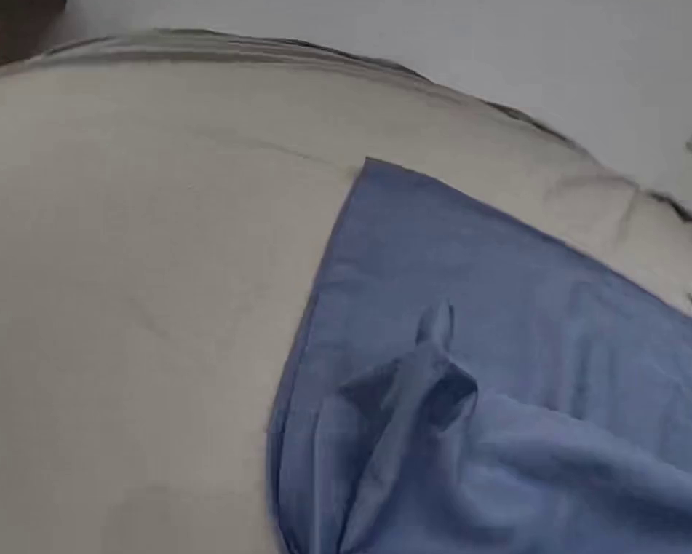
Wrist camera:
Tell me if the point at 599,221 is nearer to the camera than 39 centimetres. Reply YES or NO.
NO
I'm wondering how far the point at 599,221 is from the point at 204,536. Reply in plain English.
In the real scene, the point at 204,536 and the point at 599,221 are separated by 58.1 centimetres, point to point.
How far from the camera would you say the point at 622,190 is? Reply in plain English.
In this image, the depth of the point at 622,190 is roughly 82.1 centimetres.
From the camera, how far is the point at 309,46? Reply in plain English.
The point at 309,46 lies at roughly 104.7 centimetres from the camera.
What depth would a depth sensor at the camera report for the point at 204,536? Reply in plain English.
From the lens, the point at 204,536 is about 10.4 centimetres away.
